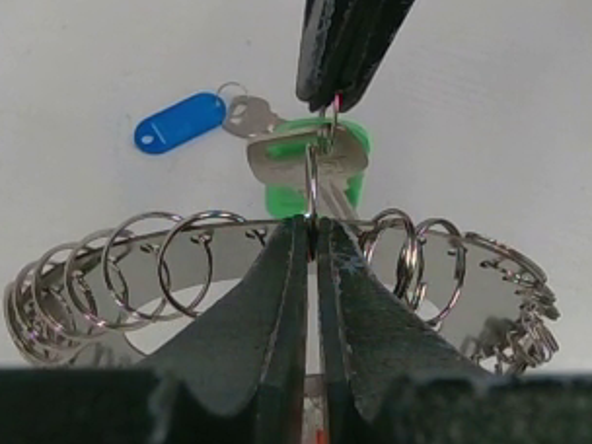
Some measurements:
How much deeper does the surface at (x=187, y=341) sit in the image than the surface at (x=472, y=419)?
5.6 cm
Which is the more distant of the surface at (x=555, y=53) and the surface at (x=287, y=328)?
the surface at (x=555, y=53)
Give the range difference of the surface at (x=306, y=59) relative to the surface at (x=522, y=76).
-26.3 cm
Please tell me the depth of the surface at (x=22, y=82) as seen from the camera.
39.5 cm
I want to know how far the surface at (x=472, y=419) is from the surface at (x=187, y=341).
6.0 cm
